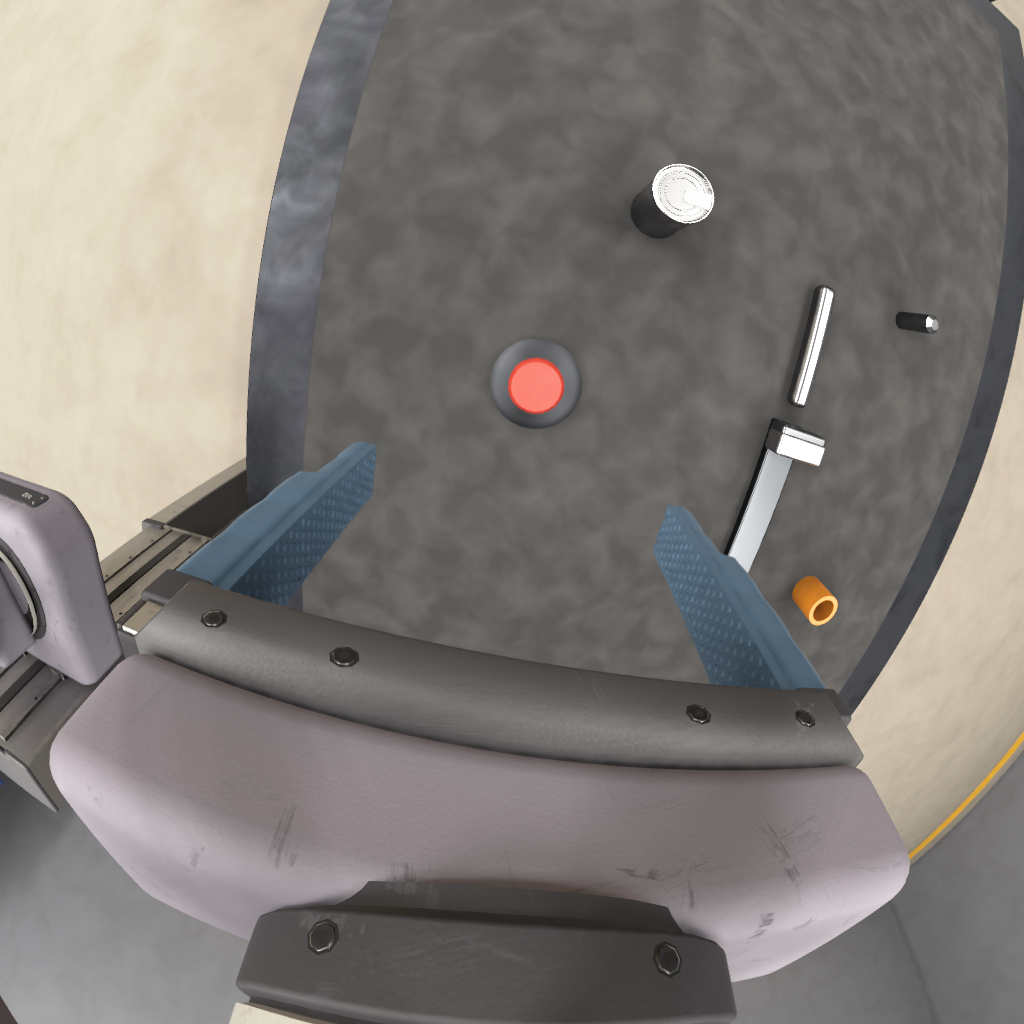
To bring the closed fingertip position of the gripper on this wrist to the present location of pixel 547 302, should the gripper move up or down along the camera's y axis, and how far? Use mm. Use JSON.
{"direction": "up", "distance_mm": 198}

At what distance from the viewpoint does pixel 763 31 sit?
28.9 cm

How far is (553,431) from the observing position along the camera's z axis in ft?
1.605

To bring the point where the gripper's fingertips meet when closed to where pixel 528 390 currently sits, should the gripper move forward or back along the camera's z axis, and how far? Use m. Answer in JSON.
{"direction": "forward", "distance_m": 0.241}

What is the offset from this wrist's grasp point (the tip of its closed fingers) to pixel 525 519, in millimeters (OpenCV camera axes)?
(11, 14, 320)

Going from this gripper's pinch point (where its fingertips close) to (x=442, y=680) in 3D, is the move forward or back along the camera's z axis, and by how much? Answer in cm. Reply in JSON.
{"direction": "back", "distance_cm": 13.8}

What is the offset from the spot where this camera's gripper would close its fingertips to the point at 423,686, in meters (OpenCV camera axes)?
(-0.017, 0.032, -0.140)

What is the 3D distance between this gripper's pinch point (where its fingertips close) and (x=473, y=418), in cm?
29.5

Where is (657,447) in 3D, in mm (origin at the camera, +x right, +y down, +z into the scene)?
(154, -68, 491)

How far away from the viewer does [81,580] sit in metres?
0.347

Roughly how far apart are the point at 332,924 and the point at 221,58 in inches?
78.32

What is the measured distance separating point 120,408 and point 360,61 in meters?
1.663

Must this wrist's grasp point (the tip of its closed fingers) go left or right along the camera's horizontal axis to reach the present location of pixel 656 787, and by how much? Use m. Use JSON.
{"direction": "right", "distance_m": 0.016}

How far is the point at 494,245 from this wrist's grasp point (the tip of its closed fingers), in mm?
327

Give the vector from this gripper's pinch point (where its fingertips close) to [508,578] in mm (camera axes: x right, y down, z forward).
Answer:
(-7, 83, 350)

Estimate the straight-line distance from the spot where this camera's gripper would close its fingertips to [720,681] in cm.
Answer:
11.4

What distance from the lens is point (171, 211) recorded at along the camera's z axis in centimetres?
109.4

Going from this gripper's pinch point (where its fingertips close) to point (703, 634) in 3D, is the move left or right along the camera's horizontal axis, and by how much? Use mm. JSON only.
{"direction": "right", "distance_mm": 60}

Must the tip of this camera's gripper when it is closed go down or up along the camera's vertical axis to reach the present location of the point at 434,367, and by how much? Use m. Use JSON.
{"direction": "up", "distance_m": 0.140}

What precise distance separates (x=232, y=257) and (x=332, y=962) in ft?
5.397
